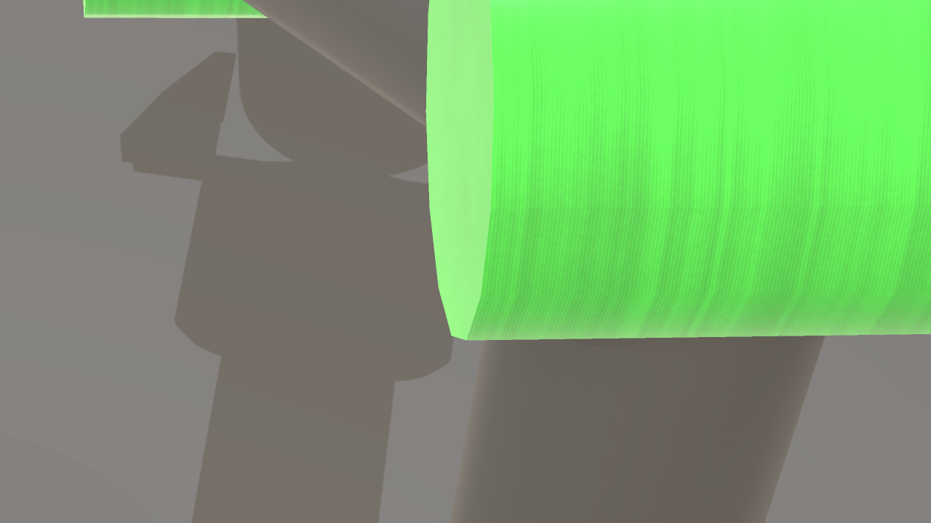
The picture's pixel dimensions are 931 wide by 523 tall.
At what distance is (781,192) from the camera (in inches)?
15.89

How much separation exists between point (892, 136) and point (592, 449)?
83mm

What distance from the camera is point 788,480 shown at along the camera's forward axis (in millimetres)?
927

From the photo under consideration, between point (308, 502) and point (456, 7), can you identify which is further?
point (308, 502)

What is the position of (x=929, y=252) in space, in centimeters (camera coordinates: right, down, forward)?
(6.5, -0.1, 41.3)

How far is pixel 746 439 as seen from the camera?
1.511 ft

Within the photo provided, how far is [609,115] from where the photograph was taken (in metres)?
0.398

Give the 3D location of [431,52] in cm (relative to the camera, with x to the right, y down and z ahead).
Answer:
(-0.5, -3.2, 45.6)

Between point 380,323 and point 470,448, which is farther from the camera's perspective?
point 380,323

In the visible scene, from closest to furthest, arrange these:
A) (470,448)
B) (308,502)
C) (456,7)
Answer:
1. (456,7)
2. (470,448)
3. (308,502)

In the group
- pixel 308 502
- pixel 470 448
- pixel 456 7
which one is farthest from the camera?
pixel 308 502

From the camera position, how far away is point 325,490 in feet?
2.973

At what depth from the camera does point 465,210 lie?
422 millimetres

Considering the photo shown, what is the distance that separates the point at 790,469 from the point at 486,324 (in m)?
0.525

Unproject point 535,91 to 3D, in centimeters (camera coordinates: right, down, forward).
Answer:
(0.9, -2.3, 39.5)

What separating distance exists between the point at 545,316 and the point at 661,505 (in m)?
0.064

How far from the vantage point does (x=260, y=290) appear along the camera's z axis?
951 mm

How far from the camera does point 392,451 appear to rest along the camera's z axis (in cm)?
91.8

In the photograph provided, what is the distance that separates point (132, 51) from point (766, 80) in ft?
2.067

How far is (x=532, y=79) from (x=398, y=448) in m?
0.530

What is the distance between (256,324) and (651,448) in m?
0.495

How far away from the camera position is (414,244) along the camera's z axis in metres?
0.970

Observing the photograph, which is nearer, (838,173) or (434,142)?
(838,173)
